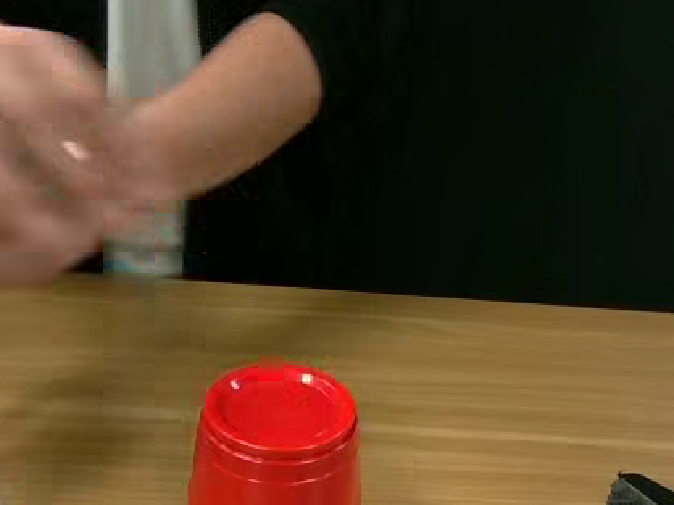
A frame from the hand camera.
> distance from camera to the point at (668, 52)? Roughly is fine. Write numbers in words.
Seven hundred sixty-nine millimetres.
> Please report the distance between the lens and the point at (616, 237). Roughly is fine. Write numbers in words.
Eight hundred forty-four millimetres.
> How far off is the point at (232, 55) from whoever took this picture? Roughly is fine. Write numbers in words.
Four hundred thirty-five millimetres.
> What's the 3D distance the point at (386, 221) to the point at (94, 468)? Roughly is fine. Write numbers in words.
Five hundred twenty-two millimetres.
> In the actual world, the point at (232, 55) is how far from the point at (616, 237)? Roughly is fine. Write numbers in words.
Six hundred twelve millimetres.
